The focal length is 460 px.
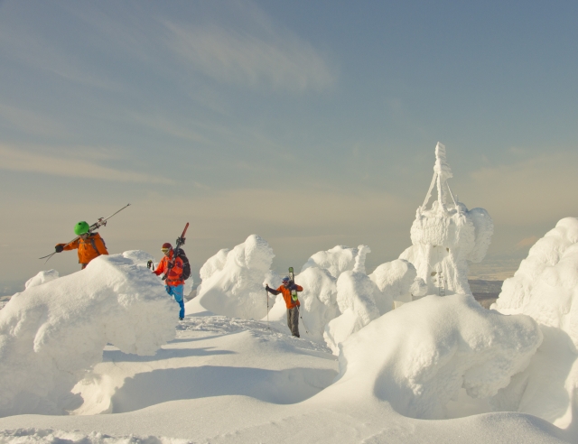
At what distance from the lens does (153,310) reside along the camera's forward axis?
5.16 metres

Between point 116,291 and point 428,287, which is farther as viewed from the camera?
point 428,287

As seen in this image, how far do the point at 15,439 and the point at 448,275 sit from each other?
16655mm

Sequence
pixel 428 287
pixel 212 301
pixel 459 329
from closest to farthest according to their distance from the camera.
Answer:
pixel 459 329
pixel 212 301
pixel 428 287

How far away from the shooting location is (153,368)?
570cm

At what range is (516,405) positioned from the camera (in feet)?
18.0

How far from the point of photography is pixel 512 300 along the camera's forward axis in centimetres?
957

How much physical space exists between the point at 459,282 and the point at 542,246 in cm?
853

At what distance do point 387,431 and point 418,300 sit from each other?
1.97m

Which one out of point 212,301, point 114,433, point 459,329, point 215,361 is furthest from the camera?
point 212,301

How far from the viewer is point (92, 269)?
532 cm

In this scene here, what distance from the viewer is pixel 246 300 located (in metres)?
13.4

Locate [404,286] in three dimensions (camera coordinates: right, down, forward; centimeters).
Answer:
(342, 192, 1361)

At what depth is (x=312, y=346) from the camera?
8820 millimetres

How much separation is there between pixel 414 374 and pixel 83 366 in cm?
362

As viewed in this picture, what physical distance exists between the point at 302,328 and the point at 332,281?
1595 mm

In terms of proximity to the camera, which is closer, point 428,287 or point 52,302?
point 52,302

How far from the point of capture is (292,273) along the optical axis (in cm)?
1151

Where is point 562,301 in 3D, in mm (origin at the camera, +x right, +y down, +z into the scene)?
(3251, 951, 5457)

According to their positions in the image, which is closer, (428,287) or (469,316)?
(469,316)

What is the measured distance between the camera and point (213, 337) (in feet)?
24.0

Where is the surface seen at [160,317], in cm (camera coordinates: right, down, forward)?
(-146, 108, 521)

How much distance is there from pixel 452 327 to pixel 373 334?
858 mm
